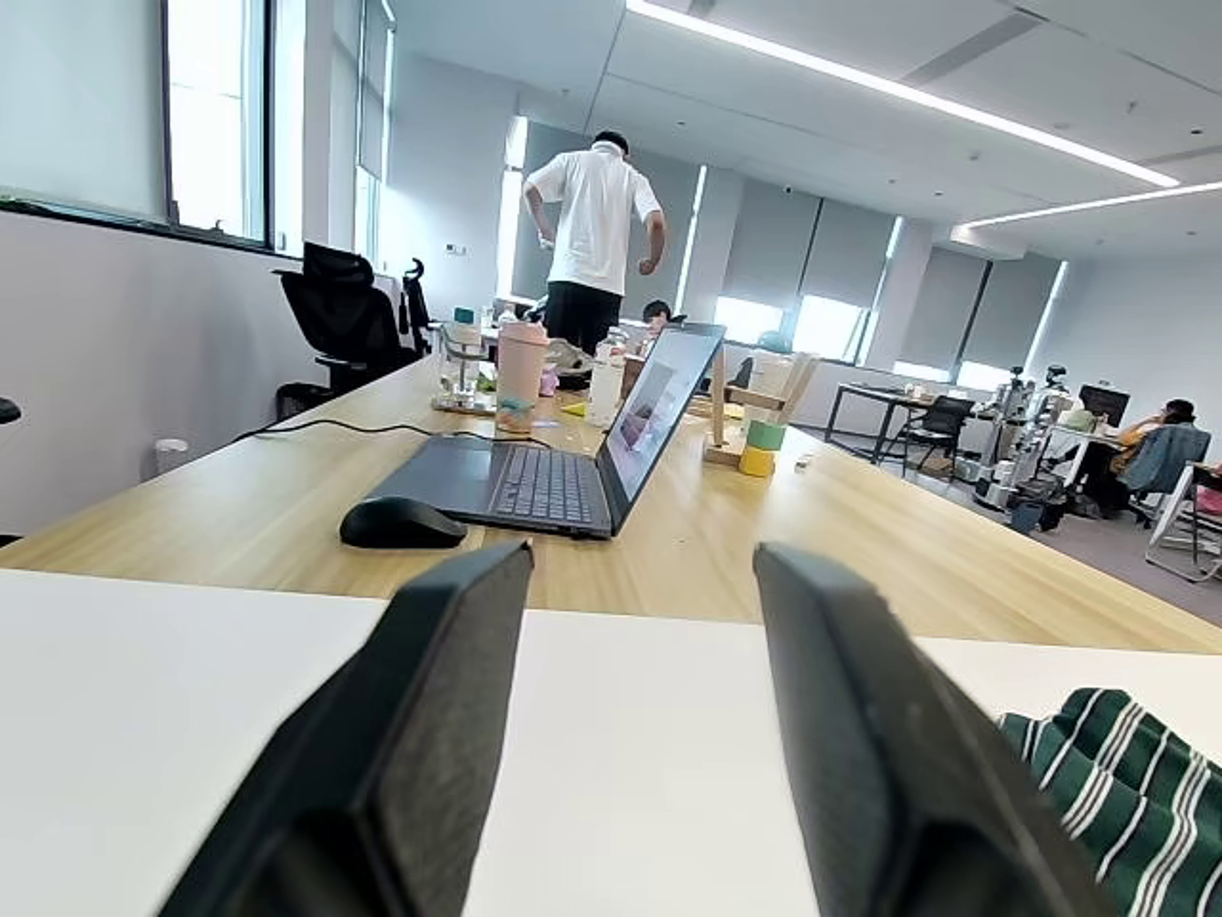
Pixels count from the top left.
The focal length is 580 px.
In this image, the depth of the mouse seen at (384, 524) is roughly 44.2 centimetres.
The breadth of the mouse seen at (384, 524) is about 4.0 centimetres.
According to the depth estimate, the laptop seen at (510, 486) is 61.1 centimetres from the camera.
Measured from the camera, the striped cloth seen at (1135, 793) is 25.4 centimetres away.
